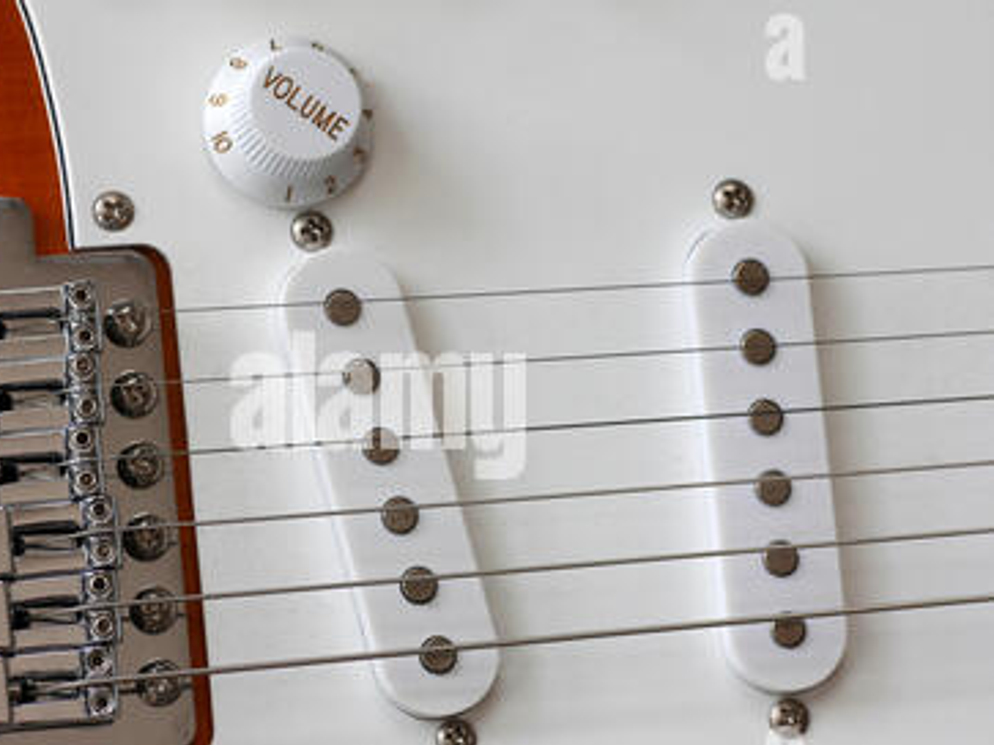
What's the z-distance of the white pickup cover at [765, 456] from the camera? Roughly is fine. Answer in a sentence. From the viewpoint of this photo, the white pickup cover at [765, 456] is 43 centimetres away.
The chrome bridge is how far from the camera? Roughly is fine. Answer in a sentence. From the viewpoint of this photo, the chrome bridge is 40 centimetres away.
If I'm looking through this camera, how far away is the white plastic knob top? Roughly is fine. Answer in a sentence. The white plastic knob top sits 42 centimetres from the camera.
What's the z-distance of the spot at [425, 480] from the camera? Roughly is fine. Answer in a sentence. Judging by eye, the spot at [425, 480] is 42 centimetres from the camera.
Distance of the spot at [633, 272] from the lens? Roughly is fine. Answer in a sentence. Measured from the camera, the spot at [633, 272] is 43 centimetres away.
Please report the distance between the lens and the spot at [965, 341]. Roughly is fine. Answer in a sentence. Relative to the camera, the spot at [965, 341] sits at a depth of 44 centimetres.
Distance of the spot at [168, 1] from camera < 20 centimetres? (yes/no) no
